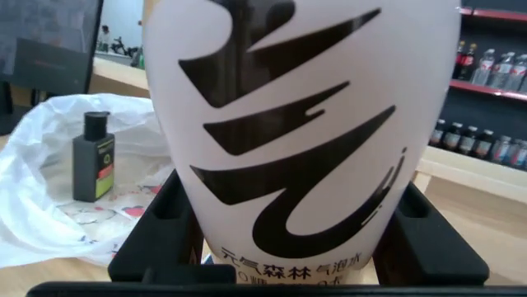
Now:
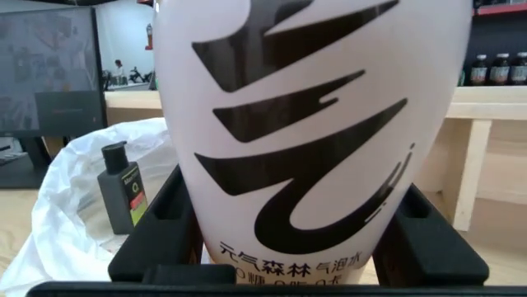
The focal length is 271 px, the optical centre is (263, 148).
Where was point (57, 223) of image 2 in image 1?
[18, 175]
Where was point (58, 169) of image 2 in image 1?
[32, 122]
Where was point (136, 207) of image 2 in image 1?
[103, 177]
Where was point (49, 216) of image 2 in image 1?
[12, 166]
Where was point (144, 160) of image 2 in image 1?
[121, 134]
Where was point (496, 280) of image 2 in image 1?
out of view
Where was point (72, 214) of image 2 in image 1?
[34, 170]
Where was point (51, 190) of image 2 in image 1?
[21, 140]
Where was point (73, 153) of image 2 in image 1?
[51, 109]
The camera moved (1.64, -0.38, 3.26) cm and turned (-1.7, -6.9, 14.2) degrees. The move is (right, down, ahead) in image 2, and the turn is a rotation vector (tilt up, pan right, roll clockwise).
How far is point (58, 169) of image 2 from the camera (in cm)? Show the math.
Same point in image 1: (32, 122)
Lens distortion: small
Without the rotation = (32, 122) rotated by (1.7, 6.9, -14.2) degrees = (83, 165)
Shift in x = 83 - 58 = 25 px
Pixels from centre = 83 - 263 = -180 px
Depth = (focal length * move right - pixels from centre * move ahead) / shift = (271 * 1.64 - (-180) * 3.26) / 25 = (444.44 - (-586.8)) / 25 = 1031.24 / 25 = 41.2 cm
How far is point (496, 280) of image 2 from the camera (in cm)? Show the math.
Same point in image 1: out of view, so can't triangulate
Depth ≈ 29.8 cm
